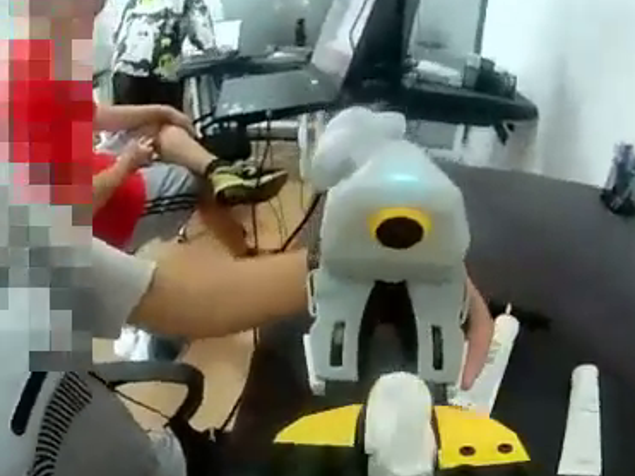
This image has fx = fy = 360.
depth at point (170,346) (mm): 1253
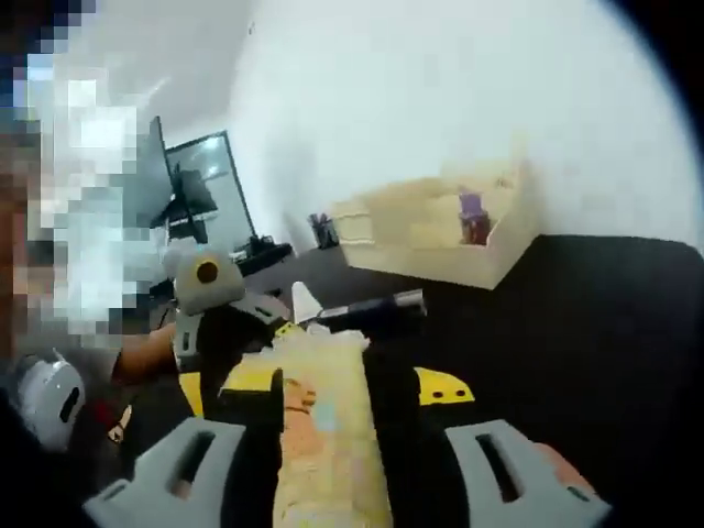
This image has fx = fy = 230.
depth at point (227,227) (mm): 2424
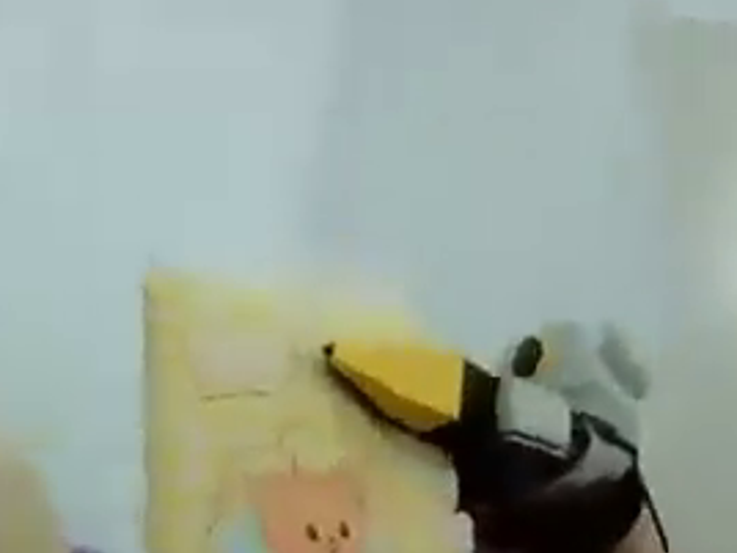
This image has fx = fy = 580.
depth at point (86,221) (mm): 504
